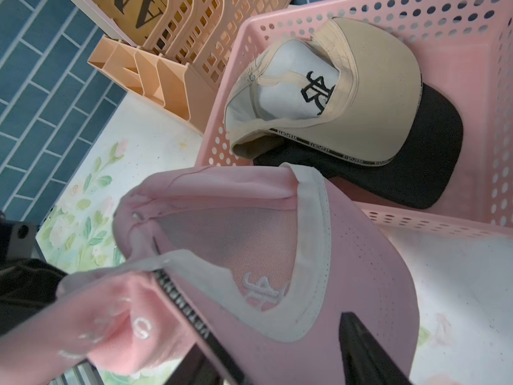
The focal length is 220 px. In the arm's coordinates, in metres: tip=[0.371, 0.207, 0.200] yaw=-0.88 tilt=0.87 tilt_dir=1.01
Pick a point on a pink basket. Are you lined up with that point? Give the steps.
Pink basket: at (434, 220)
Where the gripper would land if lowered straight down: (333, 298)
Gap right in the image ≈ 0.098 m
Gap up in the image ≈ 0.065 m
Image right, in the arm's axes = (cos(yaw), sin(yaw)) = (cos(-0.88), sin(-0.88)) = (0.637, -0.771)
Image up, in the arm's axes = (-sin(yaw), cos(yaw)) = (0.771, 0.637)
Move = gap right · image right + gap up · image up = 0.098 · (0.637, -0.771) + 0.065 · (0.771, 0.637) = (0.113, -0.034) m
Target = tip + move = (0.371, 0.207) + (0.113, -0.034) = (0.484, 0.173) m
Distance to move = √(0.113² + (-0.034)²) = 0.118 m
Lined up (within 0.02 m)? 0.118 ≥ 0.02, so no
